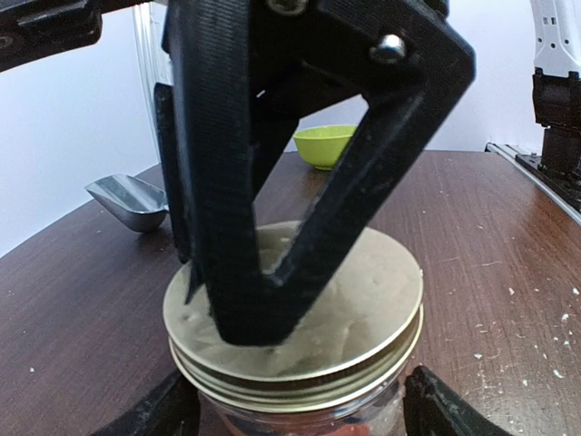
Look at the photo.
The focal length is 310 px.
- With y measured upward from the image's bottom edge, is the y of the metal scoop at <142, 202> greater than the y of the jar at <328, 381>?
A) yes B) no
- A
- If this photo were turned upside down, which would then appear higher in it: the jar at <328, 381> or the metal scoop at <142, 202>?
A) the jar B) the metal scoop
- A
- Told to pick the object farther right in the photo, which should the robot choose: the metal scoop at <142, 202> or the jar at <328, 381>?
A) the metal scoop B) the jar
- B
- Which direction word would mislead someone about where the metal scoop at <142, 202> is relative to the jar at <328, 381>, right or left?
A) left B) right
- B
